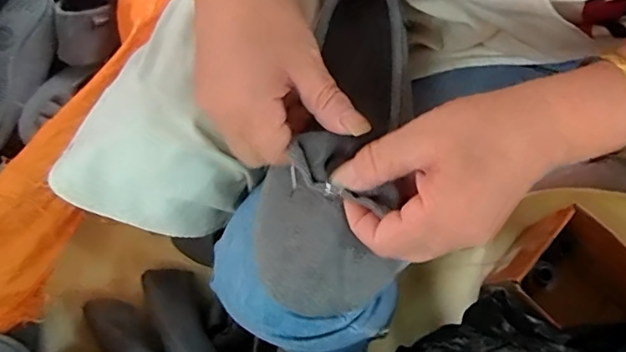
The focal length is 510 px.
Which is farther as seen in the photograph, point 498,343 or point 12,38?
point 12,38

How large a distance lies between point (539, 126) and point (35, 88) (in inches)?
26.97

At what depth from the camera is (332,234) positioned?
0.30 m

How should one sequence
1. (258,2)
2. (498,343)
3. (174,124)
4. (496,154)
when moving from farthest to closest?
(498,343), (174,124), (258,2), (496,154)

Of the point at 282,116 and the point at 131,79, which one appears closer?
the point at 282,116

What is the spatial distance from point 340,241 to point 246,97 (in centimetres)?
9.7

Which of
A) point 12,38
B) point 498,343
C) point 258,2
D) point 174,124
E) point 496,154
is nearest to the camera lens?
point 496,154

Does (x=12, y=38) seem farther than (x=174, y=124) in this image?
Yes

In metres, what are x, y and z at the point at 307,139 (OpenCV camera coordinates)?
(-0.003, -0.022, 0.299)

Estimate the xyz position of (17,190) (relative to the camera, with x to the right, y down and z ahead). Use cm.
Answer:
(-32.6, 1.5, 58.6)

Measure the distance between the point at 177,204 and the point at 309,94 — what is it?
0.15m

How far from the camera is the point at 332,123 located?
29.4cm

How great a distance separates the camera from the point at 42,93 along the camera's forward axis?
2.365ft

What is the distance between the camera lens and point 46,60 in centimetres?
72.8

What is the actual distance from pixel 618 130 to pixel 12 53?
729 millimetres

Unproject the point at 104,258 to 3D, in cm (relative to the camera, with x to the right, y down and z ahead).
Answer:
(-30.0, 12.0, 76.1)

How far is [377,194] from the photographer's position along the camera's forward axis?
288 millimetres

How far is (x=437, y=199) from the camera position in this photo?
251mm

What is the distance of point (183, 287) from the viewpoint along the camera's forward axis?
74.1 centimetres

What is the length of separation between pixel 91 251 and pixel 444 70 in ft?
1.93

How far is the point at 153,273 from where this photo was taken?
76.9cm

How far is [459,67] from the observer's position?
380 mm

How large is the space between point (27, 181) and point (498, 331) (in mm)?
522
